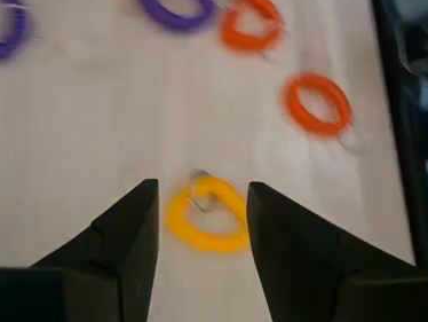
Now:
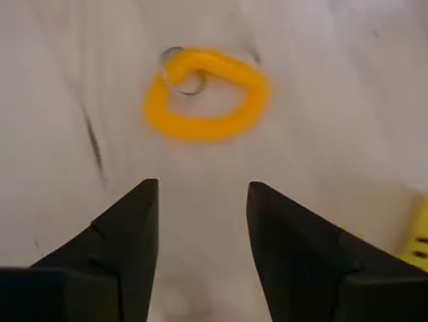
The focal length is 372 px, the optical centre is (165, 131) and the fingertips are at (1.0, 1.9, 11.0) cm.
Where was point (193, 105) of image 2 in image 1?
[204, 220]
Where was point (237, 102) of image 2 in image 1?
[232, 228]
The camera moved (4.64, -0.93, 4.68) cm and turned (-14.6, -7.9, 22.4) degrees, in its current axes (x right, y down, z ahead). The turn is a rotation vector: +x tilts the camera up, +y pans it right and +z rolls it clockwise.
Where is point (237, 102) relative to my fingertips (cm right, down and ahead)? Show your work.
In image 1: (232, 228)
Lens distortion: small
Corrected for the turn = (232, 228) rotated by (14.6, 7.9, -22.4) degrees = (298, 92)
Parallax in x = 298 - 237 = 61 px
Pixels from centre = 298 - 165 = 133 px
Depth = (focal length * move right - pixels from centre * move ahead) / parallax = (372 * 4.64 - 133 * 4.68) / 61 = (1726.08 - 622.44) / 61 = 1103.64 / 61 = 18.1 cm
Right of the camera = (x - centre x) * depth / focal length = (237 - 165) * 18.1 / 372 = 3.5 cm
Down from the camera = (y - centre y) * depth / focal length = (102 - 131) * 18.1 / 372 = -1.4 cm
Offset = (right, down, depth) - fingertips = (3.5, -1.4, 18.1) - (1.0, 1.9, 11.0) = (2.5, -3.3, 7.1) cm
Would the fingertips close on that exact spot? no
